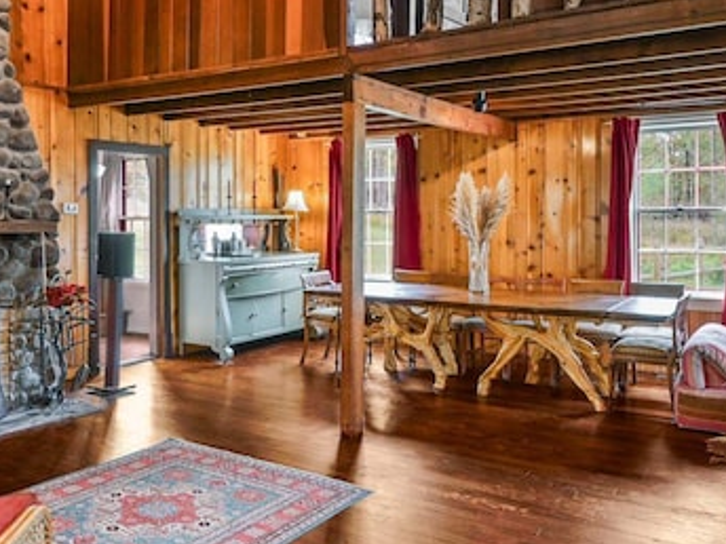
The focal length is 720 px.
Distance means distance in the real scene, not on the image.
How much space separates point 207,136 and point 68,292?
2.72m

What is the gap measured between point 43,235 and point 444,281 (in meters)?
3.49

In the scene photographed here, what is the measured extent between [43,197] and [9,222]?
0.44 m

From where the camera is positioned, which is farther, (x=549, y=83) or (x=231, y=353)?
(x=231, y=353)

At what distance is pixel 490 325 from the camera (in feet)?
19.1

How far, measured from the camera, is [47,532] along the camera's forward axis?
2460mm

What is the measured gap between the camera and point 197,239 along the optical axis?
727 centimetres

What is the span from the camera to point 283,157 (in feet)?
28.0

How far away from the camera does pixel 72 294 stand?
5411mm

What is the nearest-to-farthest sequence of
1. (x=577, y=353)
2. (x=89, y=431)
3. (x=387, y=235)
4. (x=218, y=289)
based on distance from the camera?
(x=89, y=431), (x=577, y=353), (x=218, y=289), (x=387, y=235)

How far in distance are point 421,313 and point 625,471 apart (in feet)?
9.00

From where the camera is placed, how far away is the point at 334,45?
15.1 feet

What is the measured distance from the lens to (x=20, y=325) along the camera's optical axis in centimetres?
510

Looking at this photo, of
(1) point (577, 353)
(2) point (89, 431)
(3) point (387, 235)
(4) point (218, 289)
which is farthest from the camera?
(3) point (387, 235)

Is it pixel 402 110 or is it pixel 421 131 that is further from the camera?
pixel 421 131

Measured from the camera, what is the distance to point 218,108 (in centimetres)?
633

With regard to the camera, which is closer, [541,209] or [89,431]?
[89,431]

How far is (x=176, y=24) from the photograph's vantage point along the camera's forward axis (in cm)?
534

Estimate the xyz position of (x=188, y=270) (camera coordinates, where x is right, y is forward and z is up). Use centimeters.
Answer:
(-172, 703, 2)

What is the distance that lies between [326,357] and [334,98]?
253 cm

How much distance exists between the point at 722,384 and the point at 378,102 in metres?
2.86

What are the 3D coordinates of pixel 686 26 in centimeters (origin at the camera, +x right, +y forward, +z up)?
(163, 361, 125)

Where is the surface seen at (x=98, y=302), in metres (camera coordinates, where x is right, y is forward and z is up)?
(-2.43, 6.52, -0.27)
